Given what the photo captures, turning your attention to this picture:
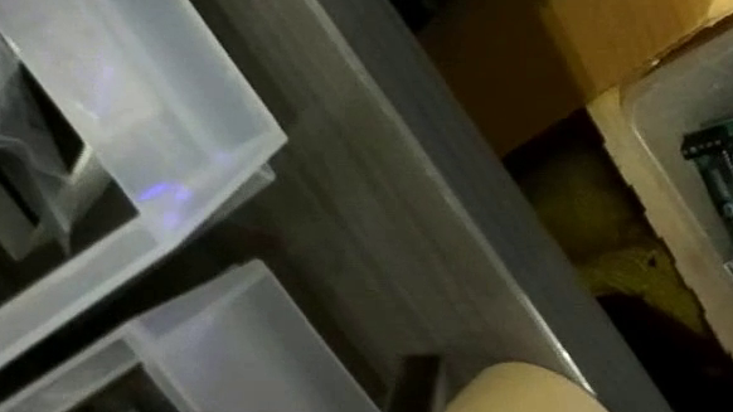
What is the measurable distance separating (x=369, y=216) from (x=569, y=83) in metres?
0.24

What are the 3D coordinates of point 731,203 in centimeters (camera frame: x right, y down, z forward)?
(20.9, -0.3, 50.7)

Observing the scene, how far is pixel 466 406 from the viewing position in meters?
0.27

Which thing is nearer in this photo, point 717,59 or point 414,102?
point 414,102

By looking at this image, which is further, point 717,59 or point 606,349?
point 717,59

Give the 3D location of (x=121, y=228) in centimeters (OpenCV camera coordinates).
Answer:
(-6.0, 0.6, 24.9)

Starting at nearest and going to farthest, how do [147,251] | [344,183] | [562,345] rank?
[147,251] < [562,345] < [344,183]

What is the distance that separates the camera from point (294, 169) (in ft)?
1.01

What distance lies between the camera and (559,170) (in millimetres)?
549

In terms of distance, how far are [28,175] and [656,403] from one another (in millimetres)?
204

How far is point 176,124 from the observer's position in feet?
0.87

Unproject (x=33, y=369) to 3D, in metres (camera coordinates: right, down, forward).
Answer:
(-0.100, 0.051, 0.303)

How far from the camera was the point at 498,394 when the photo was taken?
26.6 centimetres

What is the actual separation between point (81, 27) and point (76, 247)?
7.3cm

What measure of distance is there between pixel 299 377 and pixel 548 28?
281mm

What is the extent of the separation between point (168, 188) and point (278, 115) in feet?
0.18

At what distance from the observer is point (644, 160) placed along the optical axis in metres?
0.53

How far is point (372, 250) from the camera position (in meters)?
0.30

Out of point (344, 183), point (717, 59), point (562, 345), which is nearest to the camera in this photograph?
point (562, 345)

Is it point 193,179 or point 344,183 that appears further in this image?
point 344,183

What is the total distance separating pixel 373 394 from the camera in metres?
0.33

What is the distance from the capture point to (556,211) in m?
0.56

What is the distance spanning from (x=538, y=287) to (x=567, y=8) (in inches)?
10.71
